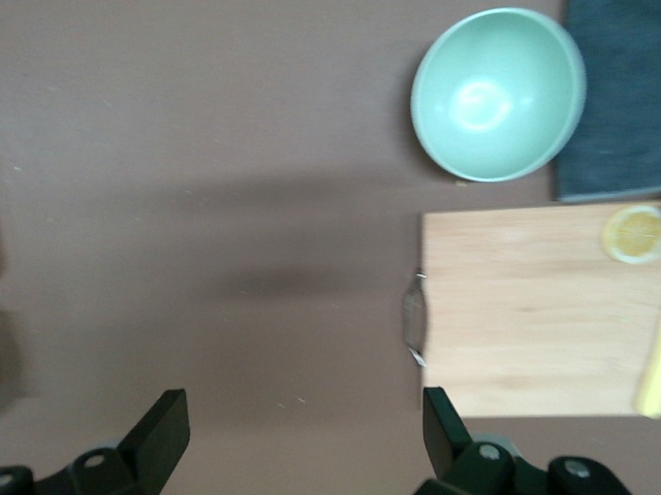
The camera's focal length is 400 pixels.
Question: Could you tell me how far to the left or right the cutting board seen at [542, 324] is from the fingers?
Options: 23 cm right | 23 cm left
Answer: 23 cm right

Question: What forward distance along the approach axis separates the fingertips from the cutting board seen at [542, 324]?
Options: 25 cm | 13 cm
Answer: 25 cm

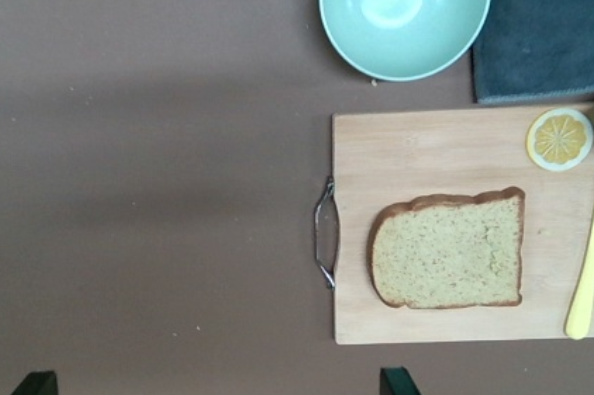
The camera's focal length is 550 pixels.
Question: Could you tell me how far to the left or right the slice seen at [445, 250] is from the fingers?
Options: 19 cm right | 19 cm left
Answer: 19 cm right

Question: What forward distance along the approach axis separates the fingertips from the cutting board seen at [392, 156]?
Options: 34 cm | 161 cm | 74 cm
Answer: 34 cm

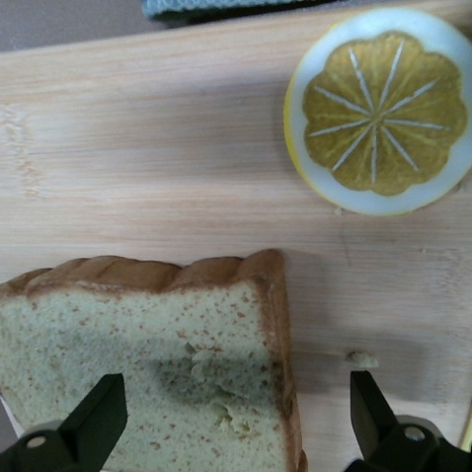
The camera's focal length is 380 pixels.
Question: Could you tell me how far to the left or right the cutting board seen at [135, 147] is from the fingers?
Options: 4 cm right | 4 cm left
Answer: 4 cm left

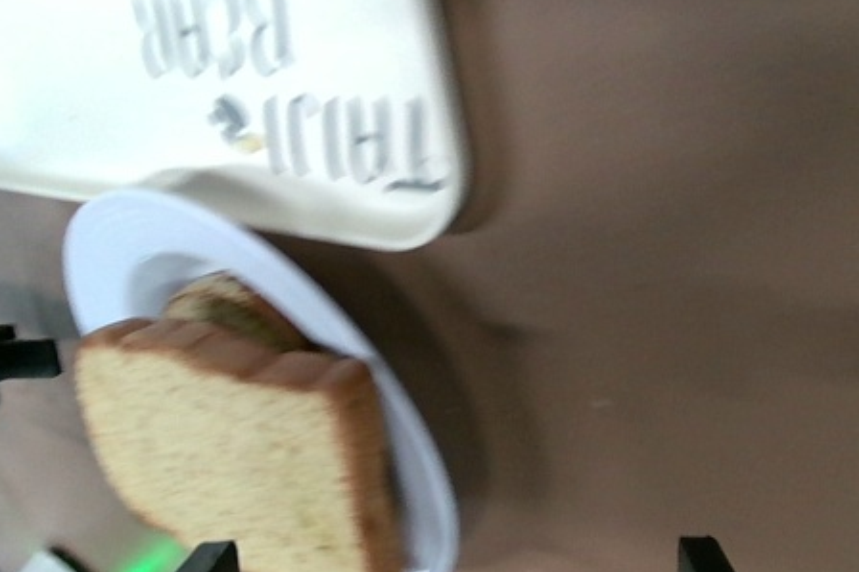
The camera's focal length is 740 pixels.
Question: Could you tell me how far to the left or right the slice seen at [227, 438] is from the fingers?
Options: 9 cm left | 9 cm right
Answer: 9 cm left

